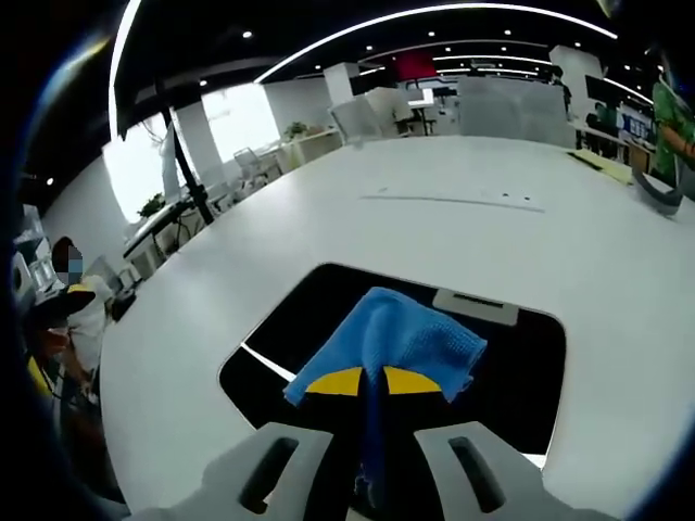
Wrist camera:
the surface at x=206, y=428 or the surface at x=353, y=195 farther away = surface at x=353, y=195
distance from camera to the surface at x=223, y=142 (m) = 3.514
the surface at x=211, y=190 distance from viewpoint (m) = 3.485
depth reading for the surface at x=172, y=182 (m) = 0.507
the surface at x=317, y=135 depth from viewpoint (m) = 3.229
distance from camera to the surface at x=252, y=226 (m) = 0.412
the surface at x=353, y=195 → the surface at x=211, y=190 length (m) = 4.372
